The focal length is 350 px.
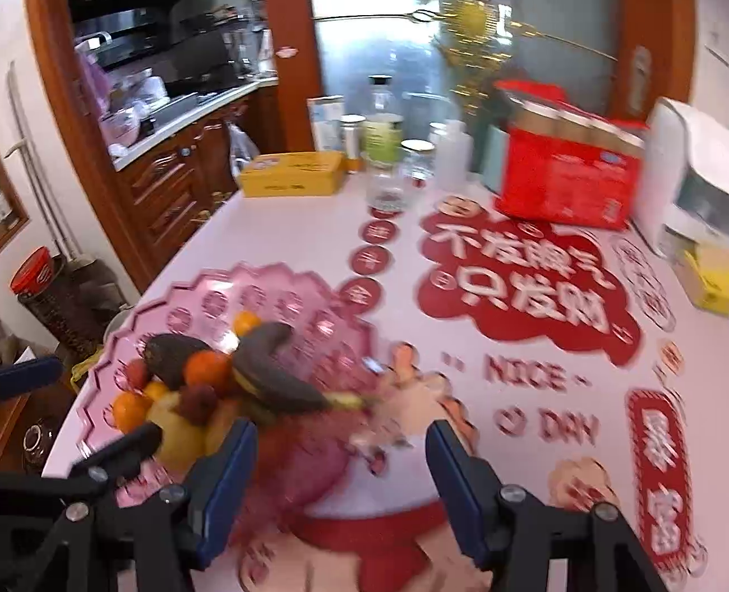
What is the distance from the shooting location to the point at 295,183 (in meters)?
0.574

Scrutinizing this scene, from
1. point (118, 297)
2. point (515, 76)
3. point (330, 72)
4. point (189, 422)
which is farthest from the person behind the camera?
point (118, 297)

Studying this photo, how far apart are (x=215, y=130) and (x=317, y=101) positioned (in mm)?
1230

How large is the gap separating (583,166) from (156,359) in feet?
2.039

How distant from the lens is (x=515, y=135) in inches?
17.50

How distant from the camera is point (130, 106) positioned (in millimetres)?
1012

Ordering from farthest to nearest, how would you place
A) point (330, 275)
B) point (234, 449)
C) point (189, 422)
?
point (330, 275), point (189, 422), point (234, 449)

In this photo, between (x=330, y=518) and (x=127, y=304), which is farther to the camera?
(x=127, y=304)

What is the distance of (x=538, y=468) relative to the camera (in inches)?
9.68

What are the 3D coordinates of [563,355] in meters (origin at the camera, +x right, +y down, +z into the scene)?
(0.222, 0.059, 0.331)

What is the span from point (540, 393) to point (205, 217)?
1.525m

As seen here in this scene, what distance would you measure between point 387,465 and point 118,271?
1.337 m

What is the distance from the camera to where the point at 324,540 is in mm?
213

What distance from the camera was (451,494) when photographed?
3.35 inches

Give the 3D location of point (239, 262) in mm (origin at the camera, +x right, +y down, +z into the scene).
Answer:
(-175, -51, 460)

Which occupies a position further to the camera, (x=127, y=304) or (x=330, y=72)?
(x=127, y=304)

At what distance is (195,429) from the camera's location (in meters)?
0.218

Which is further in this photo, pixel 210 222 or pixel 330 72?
pixel 330 72

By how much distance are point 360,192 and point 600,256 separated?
0.426m

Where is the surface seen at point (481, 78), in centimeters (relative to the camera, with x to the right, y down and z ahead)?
(23.0, -42.6, 53.8)

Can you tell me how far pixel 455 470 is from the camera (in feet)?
0.287

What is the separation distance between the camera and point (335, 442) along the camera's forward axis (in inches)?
8.78

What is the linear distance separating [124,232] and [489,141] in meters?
1.155
